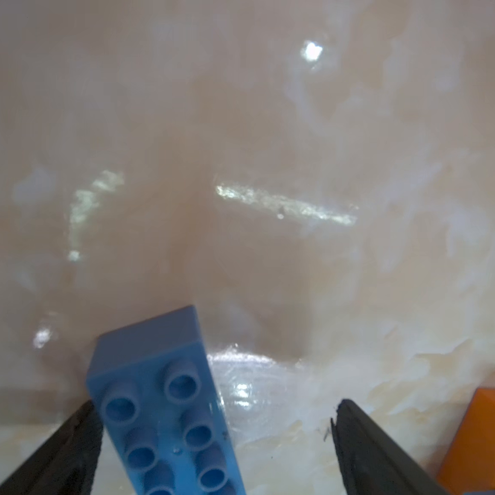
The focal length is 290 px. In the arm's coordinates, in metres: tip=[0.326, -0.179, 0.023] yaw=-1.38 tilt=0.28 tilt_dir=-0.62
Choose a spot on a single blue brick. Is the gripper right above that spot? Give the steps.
Single blue brick: at (166, 421)
Going straight down, the gripper lands at: (222, 412)
Offset right in the picture ~ -0.018 m
Offset up in the picture ~ 0.011 m, after correcting for the viewing angle (in raw pixels, the point is below the landing spot)
Picture right, in the arm's axes = (cos(yaw), sin(yaw)) = (cos(-1.38), sin(-1.38)) = (0.190, -0.982)
Picture up, in the arm's axes = (-sin(yaw), cos(yaw)) = (0.982, 0.190)
Move = offset right * picture right + offset up * picture up = -0.018 * (0.190, -0.982) + 0.011 * (0.982, 0.190) = (0.007, 0.020) m
Goal = tip + move = (0.326, -0.179) + (0.007, 0.020) = (0.333, -0.159) m
Length of the move = sqrt(0.007**2 + 0.020**2) = 0.021 m
Lined up (within 0.02 m)? 0.021 >= 0.02, so no
